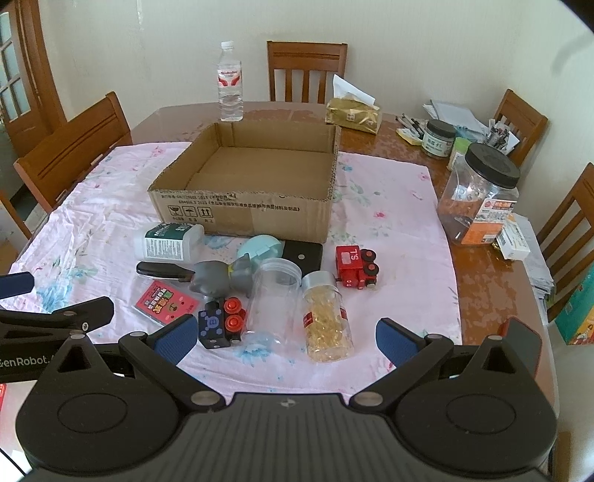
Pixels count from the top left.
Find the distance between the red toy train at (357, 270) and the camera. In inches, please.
It's roughly 12.5 inches from the lens.

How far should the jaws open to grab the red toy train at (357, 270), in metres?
Approximately 0.049 metres.

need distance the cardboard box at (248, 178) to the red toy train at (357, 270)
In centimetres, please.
roughly 24.9 centimetres

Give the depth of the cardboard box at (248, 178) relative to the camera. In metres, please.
That's 0.454 metres.

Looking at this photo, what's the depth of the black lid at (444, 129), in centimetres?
49.2 centimetres or so.

